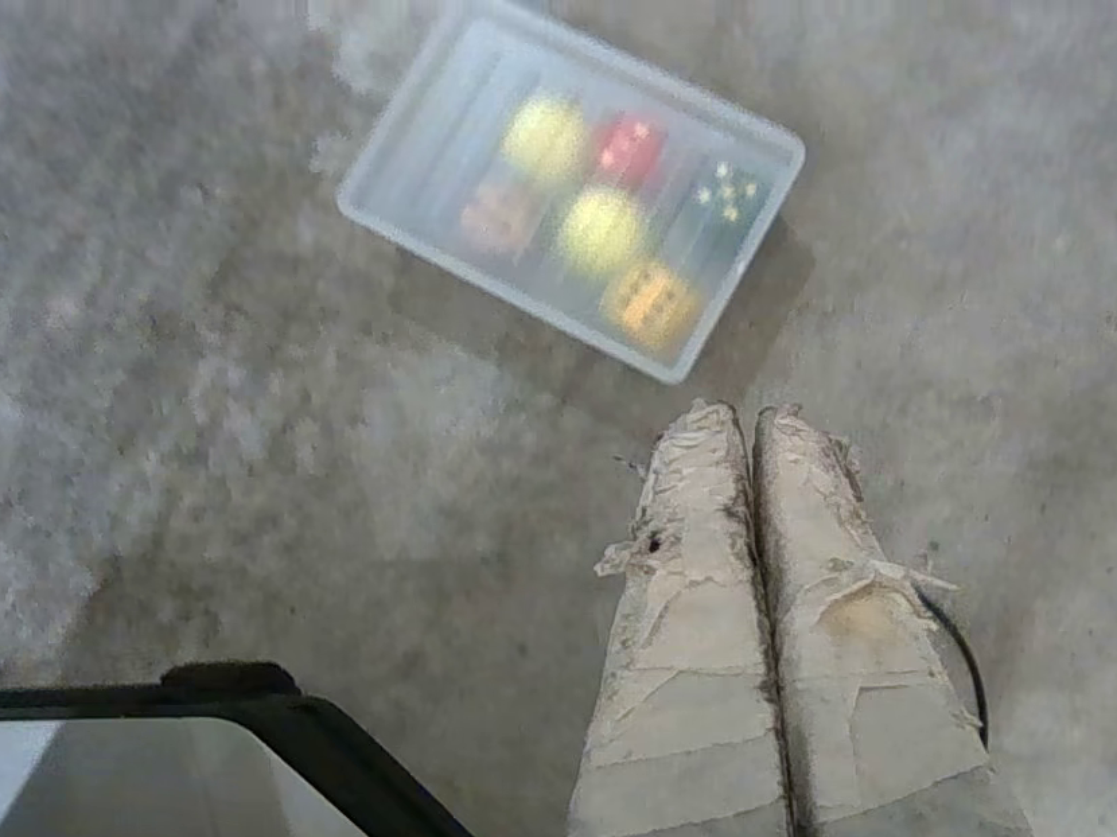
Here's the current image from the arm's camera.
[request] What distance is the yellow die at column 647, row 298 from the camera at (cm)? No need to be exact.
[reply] roughly 57 centimeters
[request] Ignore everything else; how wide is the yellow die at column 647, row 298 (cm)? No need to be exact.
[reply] roughly 6 centimeters
